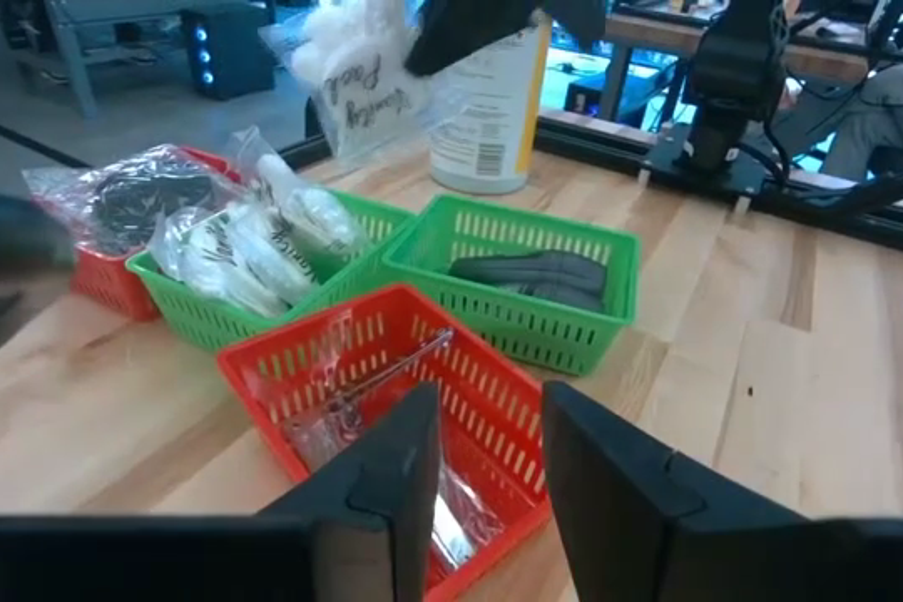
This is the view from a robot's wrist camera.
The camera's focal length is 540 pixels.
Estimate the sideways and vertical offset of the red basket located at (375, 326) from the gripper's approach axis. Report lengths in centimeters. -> It's 5.2 cm left and 6.1 cm down in the gripper's frame.
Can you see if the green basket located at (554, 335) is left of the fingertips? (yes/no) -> no
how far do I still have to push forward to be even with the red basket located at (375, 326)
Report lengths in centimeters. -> I'd say 19.0 cm.
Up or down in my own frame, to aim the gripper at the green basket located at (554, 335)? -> It's down in the gripper's frame.
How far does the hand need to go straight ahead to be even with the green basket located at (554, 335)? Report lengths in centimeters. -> About 20.2 cm.
